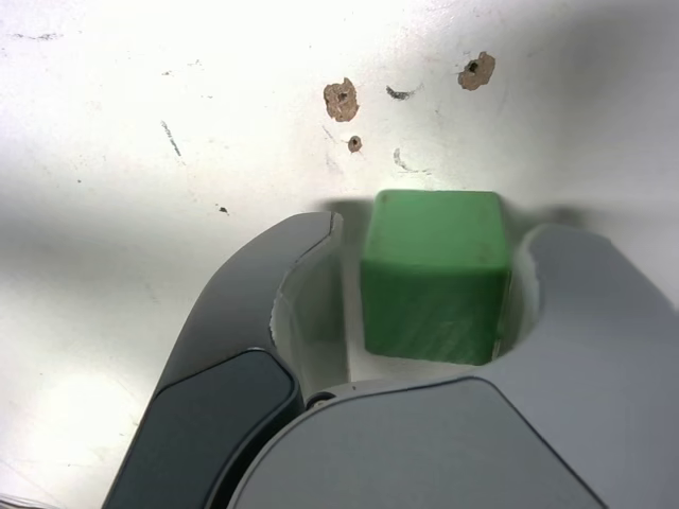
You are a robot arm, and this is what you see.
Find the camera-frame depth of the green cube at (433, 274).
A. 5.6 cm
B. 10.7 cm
B
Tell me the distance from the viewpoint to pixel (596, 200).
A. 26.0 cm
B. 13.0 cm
B
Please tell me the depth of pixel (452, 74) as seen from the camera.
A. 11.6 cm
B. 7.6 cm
A
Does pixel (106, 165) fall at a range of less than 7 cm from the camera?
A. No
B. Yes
A
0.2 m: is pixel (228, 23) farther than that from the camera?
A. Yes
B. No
B
